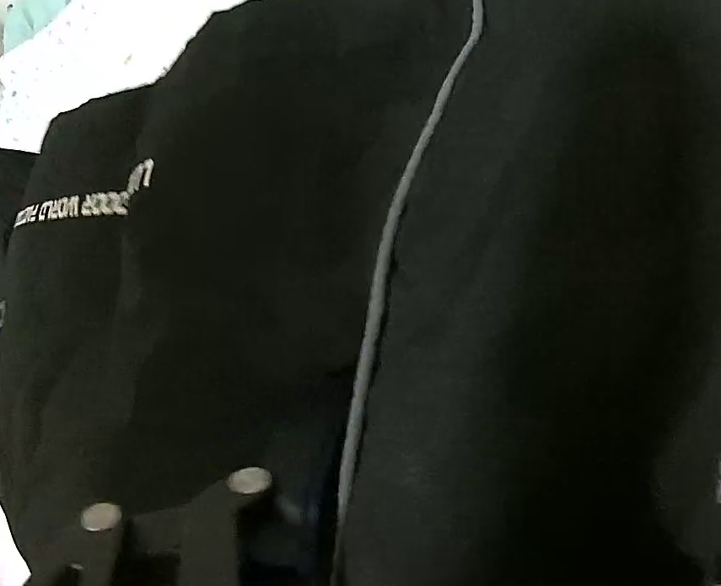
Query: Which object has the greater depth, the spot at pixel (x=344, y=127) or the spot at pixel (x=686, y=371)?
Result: The spot at pixel (x=344, y=127)
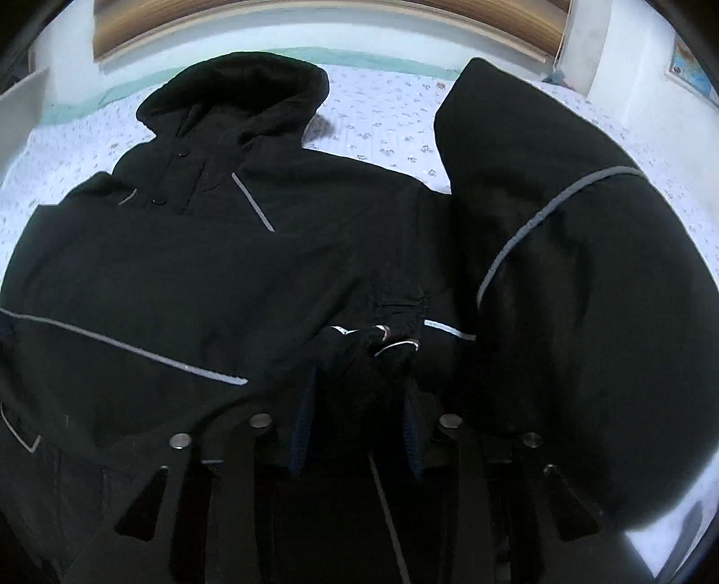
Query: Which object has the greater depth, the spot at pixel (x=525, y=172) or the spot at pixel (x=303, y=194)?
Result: The spot at pixel (x=303, y=194)
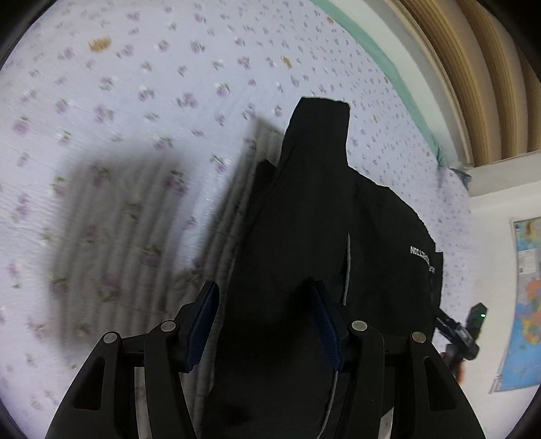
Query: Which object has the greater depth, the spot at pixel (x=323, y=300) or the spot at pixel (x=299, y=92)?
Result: The spot at pixel (x=299, y=92)
